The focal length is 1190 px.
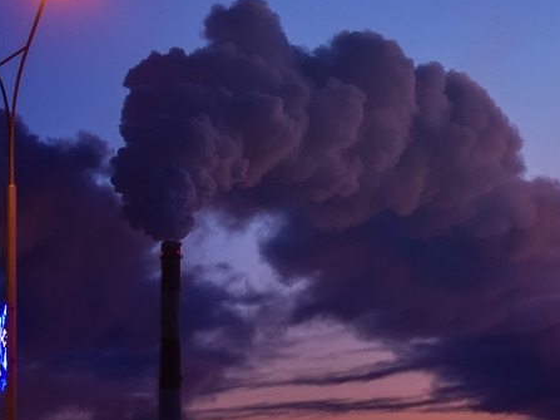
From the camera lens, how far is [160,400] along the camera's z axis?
6359 centimetres

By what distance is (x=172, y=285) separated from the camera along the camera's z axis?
2505 inches

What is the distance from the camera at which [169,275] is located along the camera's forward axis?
63514 millimetres

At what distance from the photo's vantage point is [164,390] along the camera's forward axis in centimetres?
6325

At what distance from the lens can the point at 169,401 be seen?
6336 centimetres

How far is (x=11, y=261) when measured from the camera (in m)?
20.1

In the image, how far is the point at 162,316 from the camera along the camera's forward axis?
6360cm
